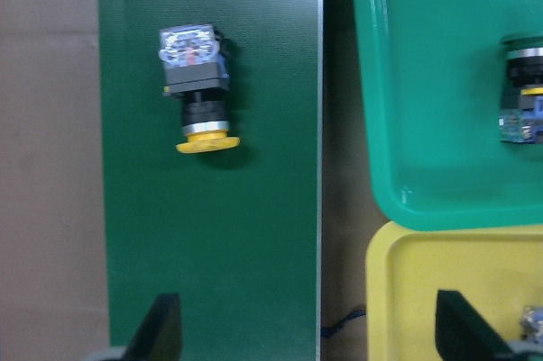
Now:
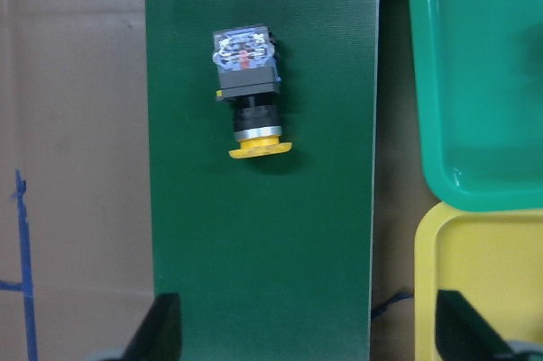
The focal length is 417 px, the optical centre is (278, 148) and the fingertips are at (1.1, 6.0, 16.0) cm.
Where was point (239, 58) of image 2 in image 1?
[185, 55]
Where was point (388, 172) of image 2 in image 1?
[341, 190]
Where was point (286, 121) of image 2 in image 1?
[235, 117]
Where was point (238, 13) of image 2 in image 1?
[186, 15]
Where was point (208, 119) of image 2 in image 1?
[158, 115]
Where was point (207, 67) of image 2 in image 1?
[156, 66]
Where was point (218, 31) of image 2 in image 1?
[165, 28]
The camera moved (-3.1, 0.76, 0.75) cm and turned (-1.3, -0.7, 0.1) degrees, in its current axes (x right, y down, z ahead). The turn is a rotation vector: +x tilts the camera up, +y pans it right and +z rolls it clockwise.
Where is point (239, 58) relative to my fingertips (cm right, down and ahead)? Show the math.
Match in image 1: (185, 55)
Lens distortion: small
With the camera's turn undone = (185, 55) rotated by (1.3, 0.7, -0.1) degrees = (190, 45)
Disparity in x = 190 - 239 = -49 px
Pixels from centre = 190 - 278 = -88 px
Depth = (focal length × move right - pixels from centre × move ahead) / disparity = (417 × (-3.1) - (-88) × 0.75) / (-49) = (-1292.7 - (-66)) / (-49) = -1226.7 / (-49) = 25.0 cm
Right of the camera = (x - centre x) × depth / focal length = (239 - 278) × 25.0 / 417 = -2.3 cm
Down from the camera = (y - centre y) × depth / focal length = (58 - 148) × 25.0 / 417 = -5.4 cm
Offset = (right, down, depth) - fingertips = (-2.3, -5.4, 25.0) - (1.1, 6.0, 16.0) = (-3.4, -11.4, 9.0) cm
Between the fingers? no
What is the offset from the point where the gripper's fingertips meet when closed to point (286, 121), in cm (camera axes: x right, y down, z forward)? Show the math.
Match in image 1: (235, 117)
Lens distortion: small
With the camera's turn undone = (235, 117) rotated by (1.3, 0.7, -0.1) degrees = (240, 108)
Disparity in x = 240 - 286 = -46 px
Pixels from centre = 240 - 278 = -38 px
Depth = (focal length × move right - pixels from centre × move ahead) / disparity = (417 × (-3.1) - (-38) × 0.75) / (-46) = (-1292.7 - (-28.5)) / (-46) = -1264.2 / (-46) = 27.5 cm
Right of the camera = (x - centre x) × depth / focal length = (286 - 278) × 27.5 / 417 = 0.5 cm
Down from the camera = (y - centre y) × depth / focal length = (121 - 148) × 27.5 / 417 = -1.8 cm
Offset = (right, down, depth) - fingertips = (0.5, -1.8, 27.5) - (1.1, 6.0, 16.0) = (-0.6, -7.8, 11.5) cm
Between the fingers? no
